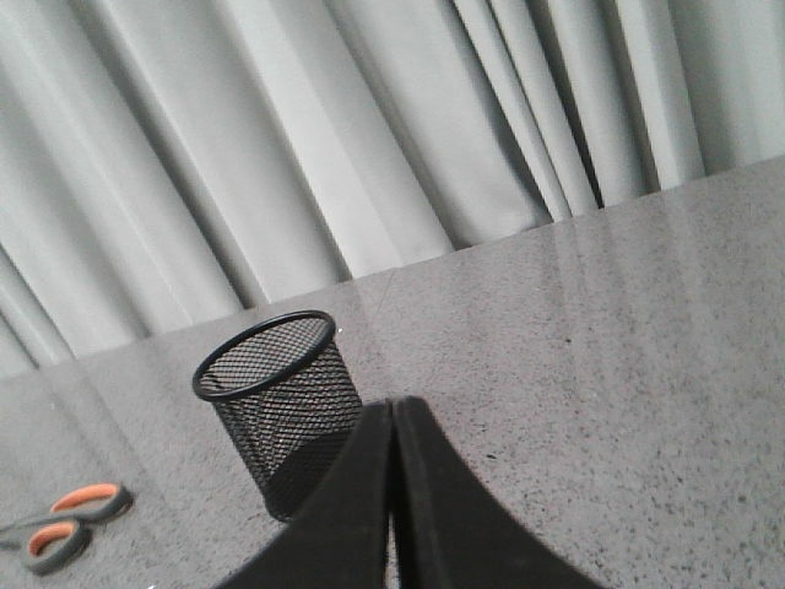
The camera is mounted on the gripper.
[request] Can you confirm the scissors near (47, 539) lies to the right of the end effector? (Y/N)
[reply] N
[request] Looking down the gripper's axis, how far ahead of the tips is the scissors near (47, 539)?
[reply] ~9.7 inches
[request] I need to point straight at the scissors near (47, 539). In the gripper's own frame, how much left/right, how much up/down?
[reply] 9.7 inches left, 10.0 inches down
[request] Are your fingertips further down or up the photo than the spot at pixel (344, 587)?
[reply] up
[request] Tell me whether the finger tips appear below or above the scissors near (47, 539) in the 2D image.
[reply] above
